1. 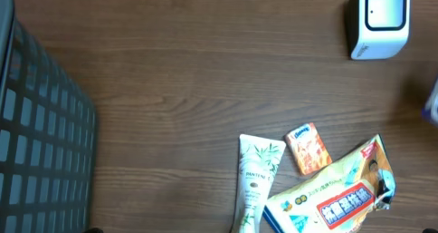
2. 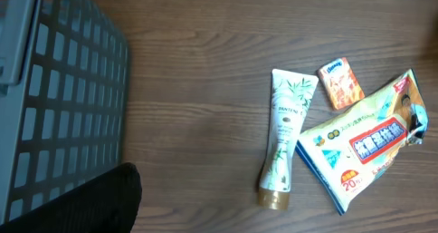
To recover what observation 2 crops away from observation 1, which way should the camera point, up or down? up
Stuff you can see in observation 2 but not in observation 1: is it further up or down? down
